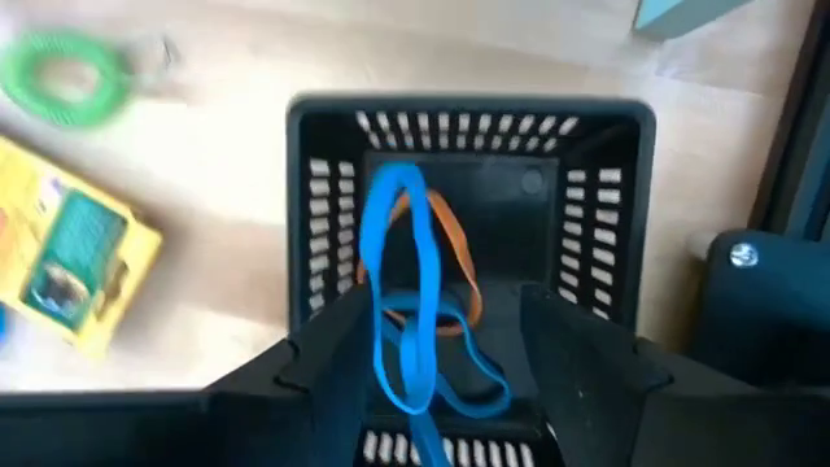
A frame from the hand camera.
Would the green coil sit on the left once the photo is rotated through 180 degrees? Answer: no
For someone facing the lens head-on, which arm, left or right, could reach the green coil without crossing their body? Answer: right
